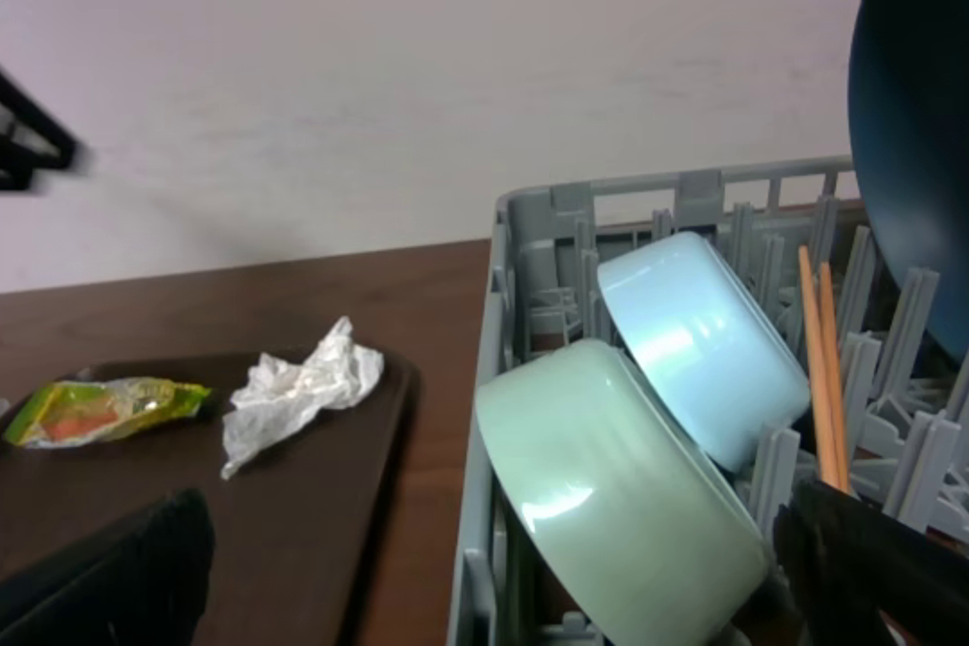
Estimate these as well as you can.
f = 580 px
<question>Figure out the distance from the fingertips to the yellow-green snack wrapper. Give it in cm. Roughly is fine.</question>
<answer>42cm</answer>
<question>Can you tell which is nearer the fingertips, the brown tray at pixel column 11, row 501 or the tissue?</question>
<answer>The tissue</answer>
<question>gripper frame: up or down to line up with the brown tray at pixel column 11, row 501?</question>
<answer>Down</answer>
